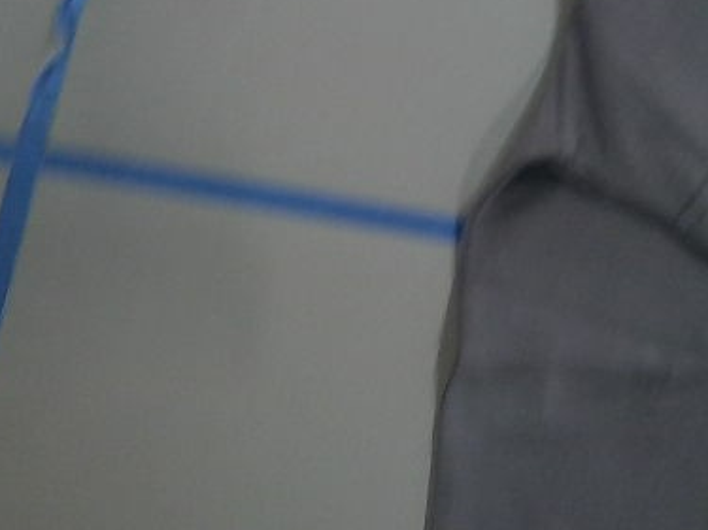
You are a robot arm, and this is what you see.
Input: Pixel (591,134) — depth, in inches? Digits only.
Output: 13.0
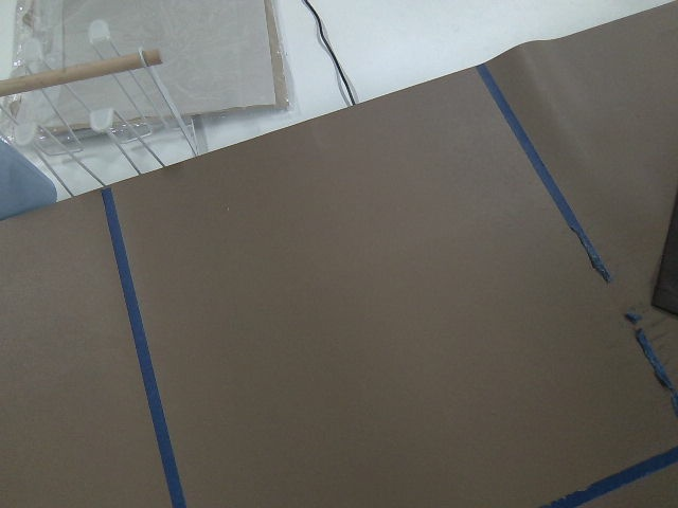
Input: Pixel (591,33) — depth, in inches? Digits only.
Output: 21.0
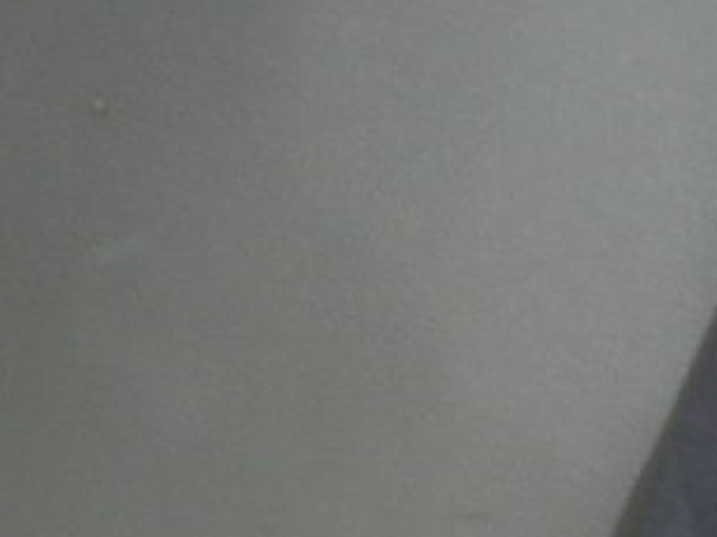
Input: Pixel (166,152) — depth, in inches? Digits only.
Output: 6.4
